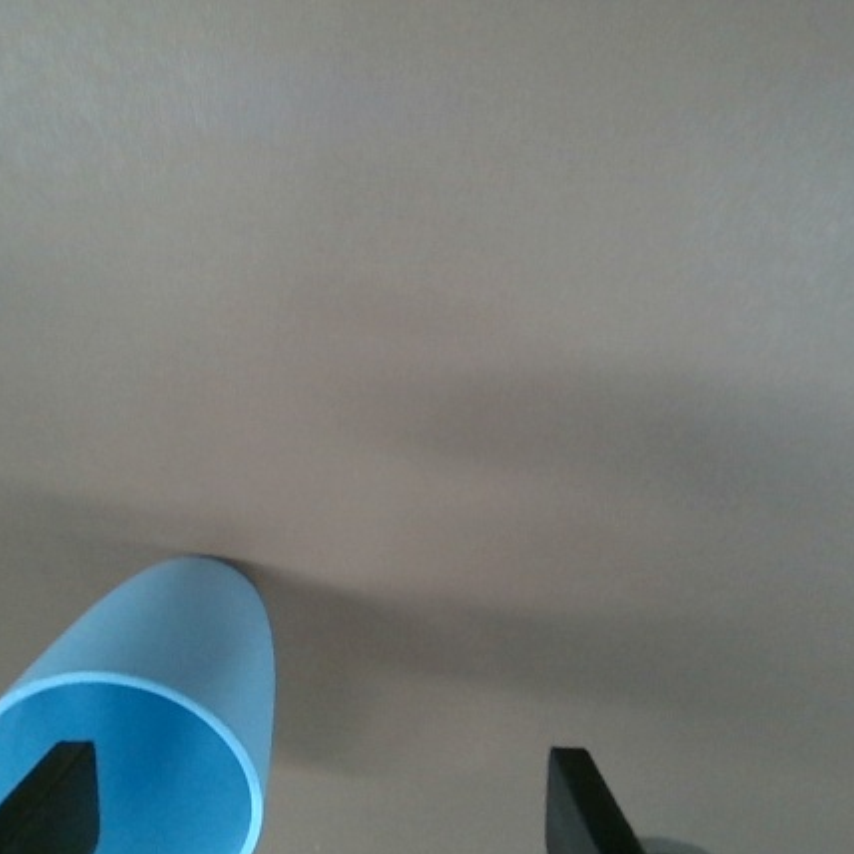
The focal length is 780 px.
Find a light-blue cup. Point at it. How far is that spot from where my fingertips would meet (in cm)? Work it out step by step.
Where the fingertips would meet: pixel (329, 763), depth ~ 16.4 cm
Light-blue cup: pixel (160, 677), depth ~ 19.5 cm
Ahead = object depth - fingertip depth = 19.5 - 16.4 = 3.1 cm
Right of the fingertips ~ -4.5 cm
Down from the fingertips ~ -1.0 cm
Total distance = sqrt(ahead**2 + right**2 + down**2) = sqrt(3.1**2 + (-4.5)**2 + (-1.0)**2) = 5.6 cm
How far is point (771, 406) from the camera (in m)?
0.277
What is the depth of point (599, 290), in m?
0.264
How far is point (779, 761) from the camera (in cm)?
32.4
